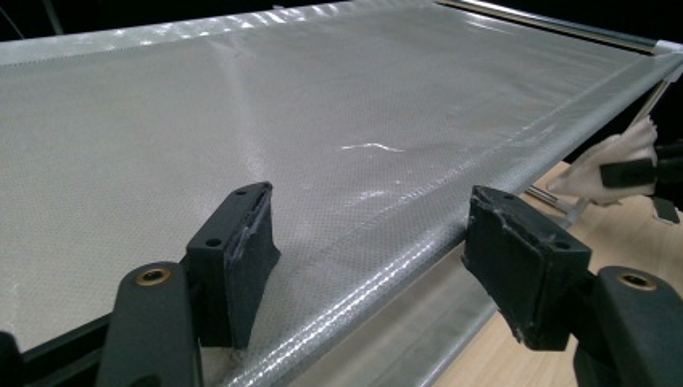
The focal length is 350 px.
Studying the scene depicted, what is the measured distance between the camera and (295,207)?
16.2 centimetres

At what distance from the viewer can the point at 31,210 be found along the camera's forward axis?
163 mm

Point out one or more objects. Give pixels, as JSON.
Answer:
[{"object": "mesh sheet", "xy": [242, 121]}]

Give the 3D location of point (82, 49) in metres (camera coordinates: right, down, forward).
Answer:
(-0.235, -0.131, 0.315)

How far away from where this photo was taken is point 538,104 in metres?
0.242

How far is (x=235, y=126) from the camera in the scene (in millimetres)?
220

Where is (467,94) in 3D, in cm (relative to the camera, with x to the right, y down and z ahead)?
(9.4, -7.4, 25.9)

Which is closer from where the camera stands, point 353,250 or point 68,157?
point 353,250

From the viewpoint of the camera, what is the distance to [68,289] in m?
0.112

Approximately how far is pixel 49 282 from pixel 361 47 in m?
0.305

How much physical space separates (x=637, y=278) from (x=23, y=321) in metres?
0.149

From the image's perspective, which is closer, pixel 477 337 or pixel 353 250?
pixel 353 250

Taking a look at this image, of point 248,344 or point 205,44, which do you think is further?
point 205,44

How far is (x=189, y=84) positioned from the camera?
10.51 inches

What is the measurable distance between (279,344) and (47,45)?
0.375 metres

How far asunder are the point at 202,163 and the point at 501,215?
15.7cm

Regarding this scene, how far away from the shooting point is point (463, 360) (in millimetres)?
268

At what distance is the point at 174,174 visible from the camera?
0.602 feet
